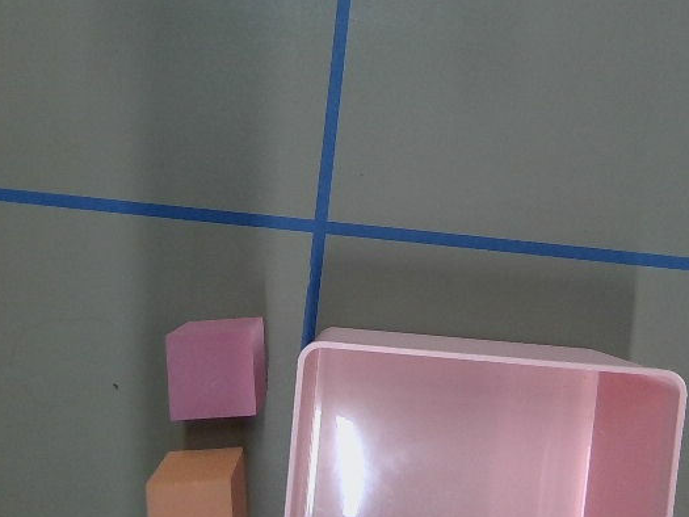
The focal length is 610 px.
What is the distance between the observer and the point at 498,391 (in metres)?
0.488

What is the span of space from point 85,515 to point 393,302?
0.983 feet

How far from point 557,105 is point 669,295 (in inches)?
6.98

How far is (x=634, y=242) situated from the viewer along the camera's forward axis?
48.2 centimetres

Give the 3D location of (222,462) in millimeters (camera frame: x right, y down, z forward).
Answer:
(-91, 152, 457)

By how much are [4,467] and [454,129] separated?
44.8 centimetres

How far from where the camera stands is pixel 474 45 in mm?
468

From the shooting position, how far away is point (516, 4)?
466 millimetres

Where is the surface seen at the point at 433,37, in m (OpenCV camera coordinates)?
(0.070, -0.173, 0.467)

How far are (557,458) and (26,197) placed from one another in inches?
18.46

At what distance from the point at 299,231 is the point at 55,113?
211 millimetres

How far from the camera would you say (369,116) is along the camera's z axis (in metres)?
0.471

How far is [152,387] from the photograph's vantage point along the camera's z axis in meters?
0.485

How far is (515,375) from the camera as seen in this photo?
48.7cm

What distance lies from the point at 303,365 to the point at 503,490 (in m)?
0.224

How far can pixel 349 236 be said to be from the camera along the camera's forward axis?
478 millimetres

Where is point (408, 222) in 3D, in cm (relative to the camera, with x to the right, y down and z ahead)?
(5.1, -2.9, 47.8)

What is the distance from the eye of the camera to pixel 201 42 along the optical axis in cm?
46.4
